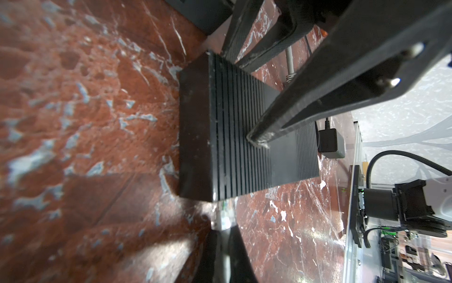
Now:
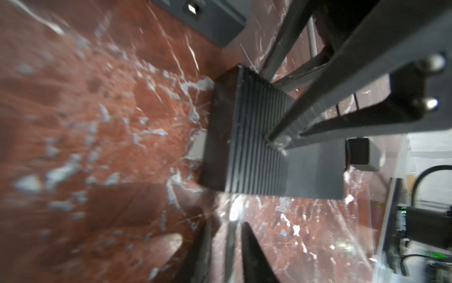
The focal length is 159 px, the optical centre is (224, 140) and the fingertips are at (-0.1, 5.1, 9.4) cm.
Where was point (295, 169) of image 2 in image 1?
[277, 158]
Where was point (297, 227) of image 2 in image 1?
[284, 212]
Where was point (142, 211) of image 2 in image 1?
[133, 205]
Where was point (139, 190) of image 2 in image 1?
[128, 182]
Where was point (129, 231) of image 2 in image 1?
[119, 229]
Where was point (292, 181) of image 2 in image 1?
[276, 169]
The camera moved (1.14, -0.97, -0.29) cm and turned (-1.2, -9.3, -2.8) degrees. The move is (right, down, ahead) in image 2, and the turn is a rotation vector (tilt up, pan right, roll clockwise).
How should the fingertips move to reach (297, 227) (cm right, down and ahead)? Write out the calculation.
Match in image 1: (284, 212)
Lens distortion: small
Without the rotation = (284, 212) rotated by (1.2, 9.3, 2.8) degrees = (311, 217)
Shift in x = 311 - 297 = 14 px
Pixels from centre = 311 - 224 = 87 px
Depth = (focal length * move right - pixels from centre * move ahead) / shift = (159 * 1.14 - 87 * (-0.29)) / 14 = (181.26 - (-25.23)) / 14 = 206.49 / 14 = 14.7 cm
Right of the camera ~ 6.7 cm
Down from the camera ~ 7.5 cm
From the fingertips = (right, down, depth) - fingertips = (6.7, 7.5, 14.7) - (-0.1, 5.1, 9.4) = (6.8, 2.4, 5.3) cm
Between the fingers? no
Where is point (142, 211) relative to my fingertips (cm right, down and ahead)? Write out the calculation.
Match in image 1: (133, 205)
Lens distortion: small
Without the rotation = (133, 205) rotated by (1.2, 9.3, 2.8) degrees = (162, 193)
Shift in x = 162 - 142 = 20 px
Pixels from centre = 162 - 224 = -62 px
Depth = (focal length * move right - pixels from centre * move ahead) / shift = (159 * 1.14 - (-62) * (-0.29)) / 20 = (181.26 - 17.98) / 20 = 163.28 / 20 = 8.2 cm
Right of the camera ~ -4.2 cm
Down from the camera ~ 3.4 cm
From the fingertips = (right, down, depth) - fingertips = (-4.2, 3.4, 8.2) - (-0.1, 5.1, 9.4) = (-4.1, -1.7, -1.2) cm
Between the fingers? no
